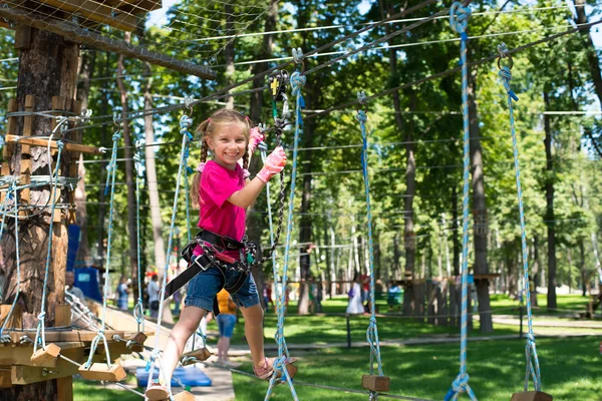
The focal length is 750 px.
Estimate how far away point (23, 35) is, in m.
5.168
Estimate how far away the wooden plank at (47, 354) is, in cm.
460.5
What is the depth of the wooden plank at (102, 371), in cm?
420.7
